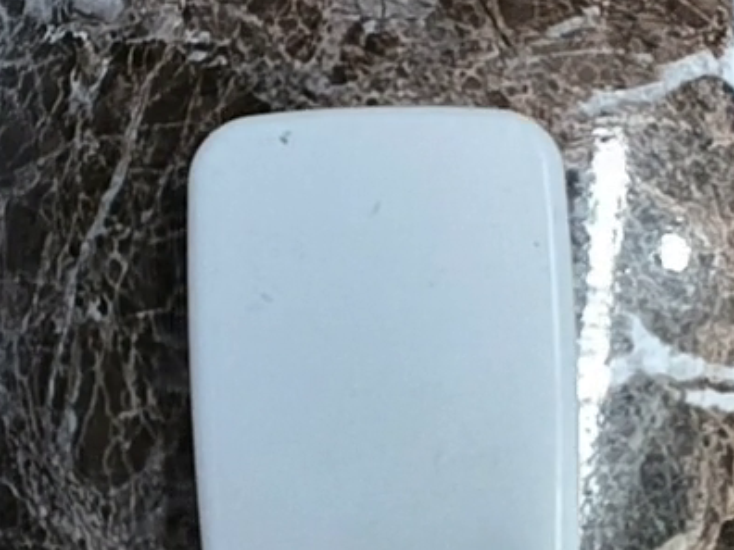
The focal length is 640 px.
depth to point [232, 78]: 107 millimetres
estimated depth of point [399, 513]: 79 millimetres
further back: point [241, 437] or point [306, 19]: Point [306, 19]
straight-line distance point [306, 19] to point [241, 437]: 74 millimetres
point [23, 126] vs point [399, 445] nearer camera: Point [399, 445]
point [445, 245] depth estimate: 84 millimetres
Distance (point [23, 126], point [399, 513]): 92 millimetres
